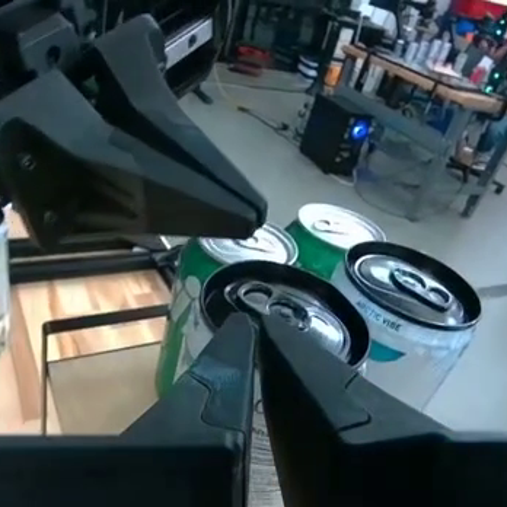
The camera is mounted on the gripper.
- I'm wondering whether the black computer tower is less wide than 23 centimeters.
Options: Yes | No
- No
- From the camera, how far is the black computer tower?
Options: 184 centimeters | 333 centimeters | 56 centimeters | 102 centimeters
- 333 centimeters
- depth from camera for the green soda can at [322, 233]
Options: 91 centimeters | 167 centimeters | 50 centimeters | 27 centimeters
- 27 centimeters
